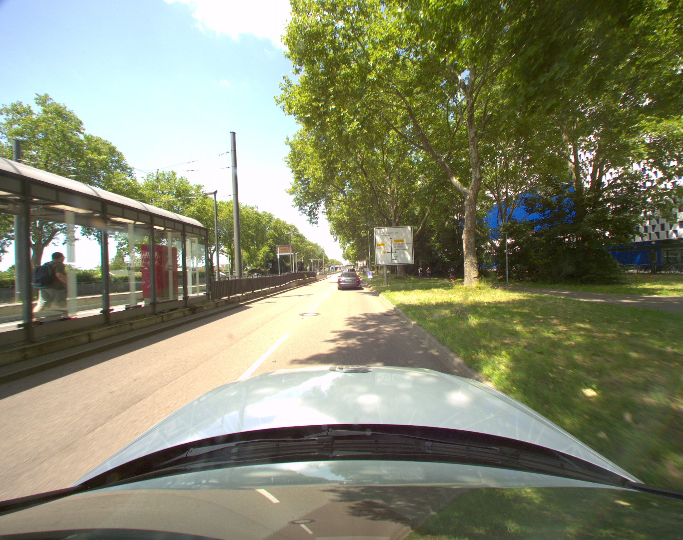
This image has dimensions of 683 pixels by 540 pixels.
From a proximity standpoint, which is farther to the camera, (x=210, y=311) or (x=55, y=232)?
(x=55, y=232)

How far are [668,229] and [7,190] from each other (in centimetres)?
4244

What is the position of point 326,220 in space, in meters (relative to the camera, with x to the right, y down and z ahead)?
(-3.67, -8.68, 46.36)

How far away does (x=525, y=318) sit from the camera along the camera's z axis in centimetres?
580

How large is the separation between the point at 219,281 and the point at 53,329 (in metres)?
6.01

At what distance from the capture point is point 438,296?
1163 cm

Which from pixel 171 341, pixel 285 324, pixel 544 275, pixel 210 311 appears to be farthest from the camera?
pixel 544 275

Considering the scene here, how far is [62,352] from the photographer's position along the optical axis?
15.4 ft

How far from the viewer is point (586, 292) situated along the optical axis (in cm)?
1383

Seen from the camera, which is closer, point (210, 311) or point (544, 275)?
point (210, 311)

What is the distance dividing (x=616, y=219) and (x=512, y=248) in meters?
9.32

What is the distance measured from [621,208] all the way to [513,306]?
17304mm

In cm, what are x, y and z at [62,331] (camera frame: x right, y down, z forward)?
(-547, 119, 493)

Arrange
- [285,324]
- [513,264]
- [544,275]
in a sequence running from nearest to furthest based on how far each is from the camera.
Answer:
[285,324]
[544,275]
[513,264]

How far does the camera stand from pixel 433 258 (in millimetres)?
43919

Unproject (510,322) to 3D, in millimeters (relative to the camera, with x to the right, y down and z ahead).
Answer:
(3641, 1173, 5673)

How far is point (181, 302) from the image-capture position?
8.44m

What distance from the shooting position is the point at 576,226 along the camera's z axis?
17.7 m

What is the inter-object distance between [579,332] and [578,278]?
2020cm

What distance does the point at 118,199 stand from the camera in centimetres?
650

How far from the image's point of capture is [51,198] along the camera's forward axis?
4839mm

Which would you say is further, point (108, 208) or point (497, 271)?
point (497, 271)

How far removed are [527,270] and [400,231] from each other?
1941 centimetres
